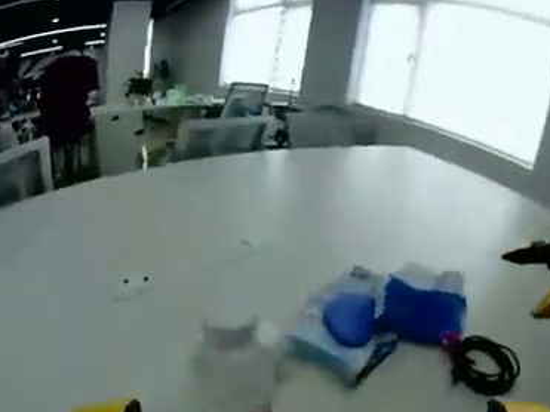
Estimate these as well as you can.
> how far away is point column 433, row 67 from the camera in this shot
2091 millimeters
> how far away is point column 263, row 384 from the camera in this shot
188 millimeters
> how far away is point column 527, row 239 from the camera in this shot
639 millimeters
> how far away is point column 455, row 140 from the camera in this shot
1988 millimeters
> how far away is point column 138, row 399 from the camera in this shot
274 millimeters
